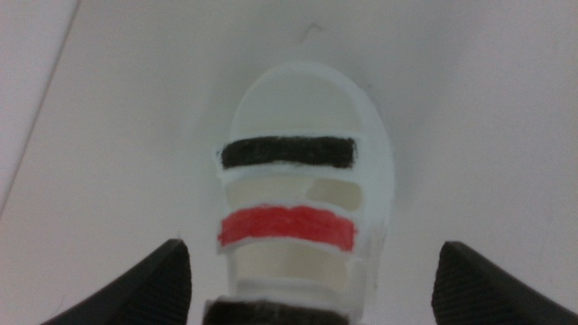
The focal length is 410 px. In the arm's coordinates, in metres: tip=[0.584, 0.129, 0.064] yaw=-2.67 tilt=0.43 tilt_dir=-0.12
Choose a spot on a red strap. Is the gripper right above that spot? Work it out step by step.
Red strap: at (288, 225)
Going straight down, the gripper lands at: (313, 268)
Offset right in the picture ~ -0.008 m
Offset up in the picture ~ 0.012 m
Picture right, in the arm's axes = (cos(yaw), sin(yaw)) = (cos(-2.67), sin(-2.67)) = (-0.891, -0.454)
Picture up, in the arm's axes = (-sin(yaw), cos(yaw)) = (0.454, -0.891)
Move = offset right * picture right + offset up * picture up = -0.008 * (-0.891, -0.454) + 0.012 * (0.454, -0.891) = (0.013, -0.007) m
New position = tip + move = (0.584, 0.129) + (0.013, -0.007) = (0.597, 0.122) m
Length of the move = sqrt(0.013**2 + (-0.007)**2) = 0.015 m
Lined up (within 0.02 m)? 0.015 < 0.02, so yes
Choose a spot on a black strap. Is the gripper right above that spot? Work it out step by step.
Black strap: at (288, 151)
Going straight down, the gripper lands at: (313, 268)
Offset right in the picture ~ -0.013 m
Offset up in the picture ~ 0.034 m
Picture right, in the arm's axes = (cos(yaw), sin(yaw)) = (cos(-2.67), sin(-2.67)) = (-0.891, -0.454)
Picture up, in the arm's axes = (-sin(yaw), cos(yaw)) = (0.454, -0.891)
Move = offset right * picture right + offset up * picture up = -0.013 * (-0.891, -0.454) + 0.034 * (0.454, -0.891) = (0.027, -0.024) m
New position = tip + move = (0.584, 0.129) + (0.027, -0.024) = (0.611, 0.105) m
Length of the move = sqrt(0.027**2 + (-0.024)**2) = 0.036 m
Lined up (within 0.02 m)? 0.036 >= 0.02, so no
